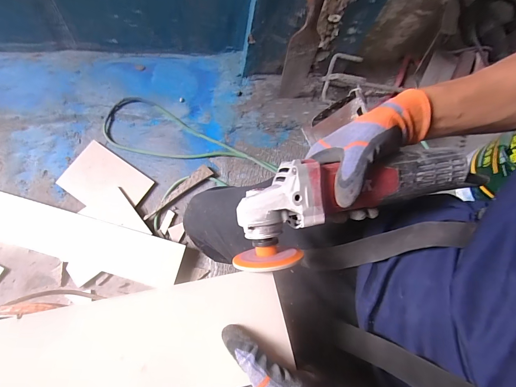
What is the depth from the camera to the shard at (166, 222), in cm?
68.3
